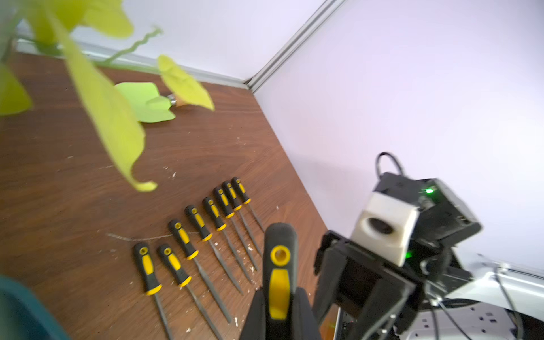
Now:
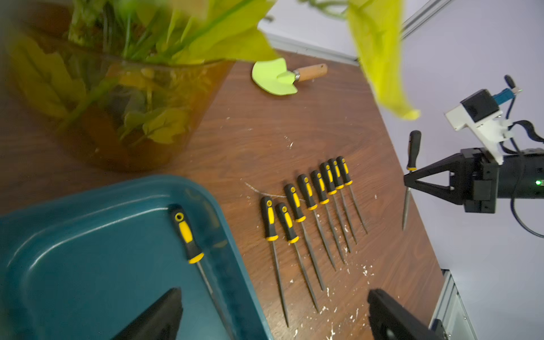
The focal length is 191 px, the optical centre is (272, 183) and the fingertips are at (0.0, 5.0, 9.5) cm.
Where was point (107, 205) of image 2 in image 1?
out of view
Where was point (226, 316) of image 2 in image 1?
out of view
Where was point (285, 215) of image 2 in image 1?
[170, 257]
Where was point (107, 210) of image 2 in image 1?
out of view
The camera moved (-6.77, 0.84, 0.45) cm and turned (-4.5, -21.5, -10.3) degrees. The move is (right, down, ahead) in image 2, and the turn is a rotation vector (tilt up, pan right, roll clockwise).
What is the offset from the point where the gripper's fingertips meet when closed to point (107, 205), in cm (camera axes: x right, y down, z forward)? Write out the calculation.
Match in image 1: out of view, so can't triangulate
Depth by eye ~ 16.3 cm
Right of the camera ~ -14.1 cm
Down from the camera ~ 1.7 cm
Offset = (right, down, depth) - fingertips = (-14.1, 1.7, 16.3) - (0.0, 5.0, 9.5) = (-14.1, -3.3, 6.8) cm
Between the fingers? no
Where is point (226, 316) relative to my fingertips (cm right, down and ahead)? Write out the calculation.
Match in image 1: out of view, so can't triangulate
Depth by eye ~ 22.2 cm
Right of the camera ~ -5.4 cm
Down from the camera ~ 14.5 cm
Offset = (right, down, depth) - fingertips = (-5.4, 14.5, 22.2) - (0.0, 5.0, 9.5) = (-5.4, 9.5, 12.7) cm
Between the fingers? no
